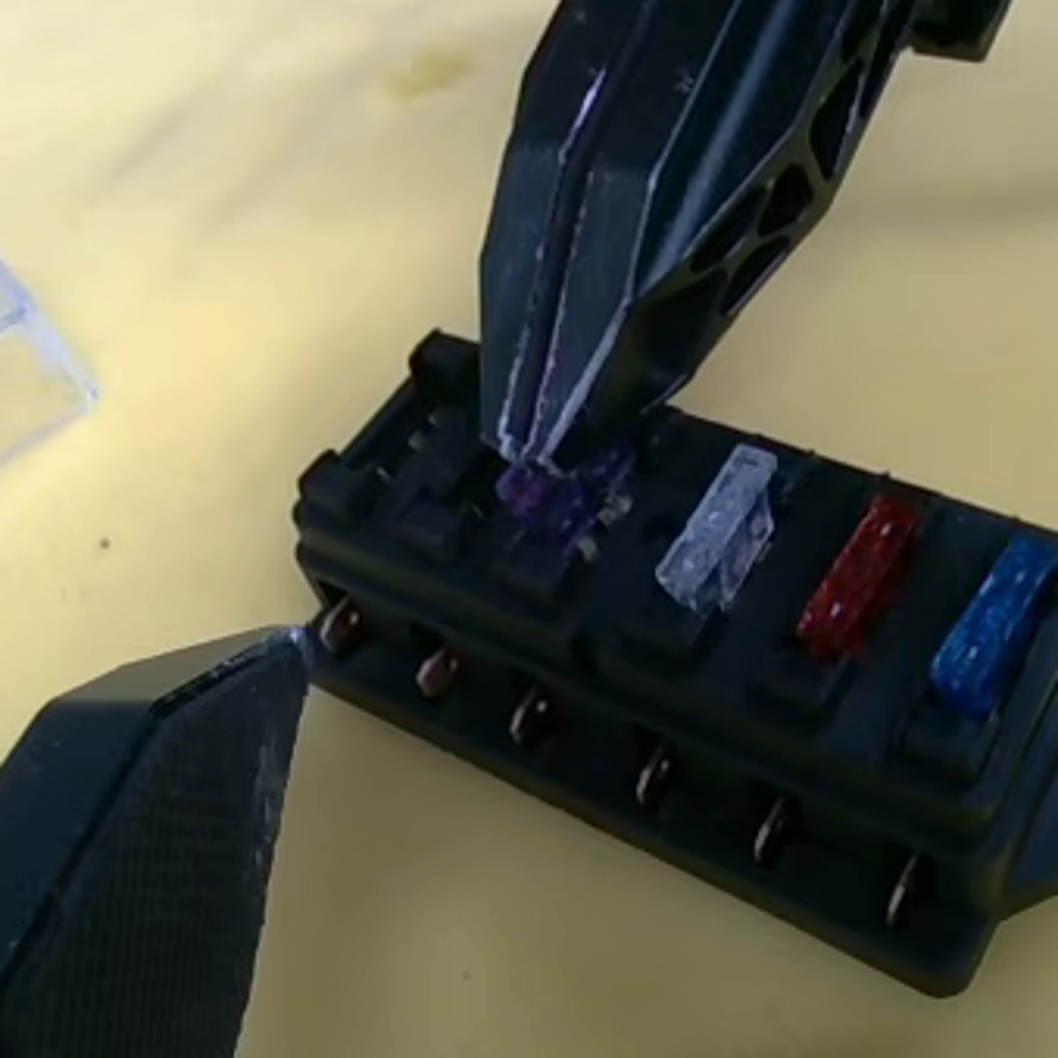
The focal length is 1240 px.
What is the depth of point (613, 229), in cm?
11.6
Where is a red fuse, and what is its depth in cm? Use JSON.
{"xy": [862, 578], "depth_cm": 12.6}
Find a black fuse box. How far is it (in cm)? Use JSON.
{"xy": [881, 819], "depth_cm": 12.1}
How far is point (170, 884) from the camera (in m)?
0.075
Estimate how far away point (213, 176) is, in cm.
23.9
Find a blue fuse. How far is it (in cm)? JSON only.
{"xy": [972, 672], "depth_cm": 11.7}
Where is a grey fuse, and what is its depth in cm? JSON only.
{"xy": [703, 572], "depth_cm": 12.8}
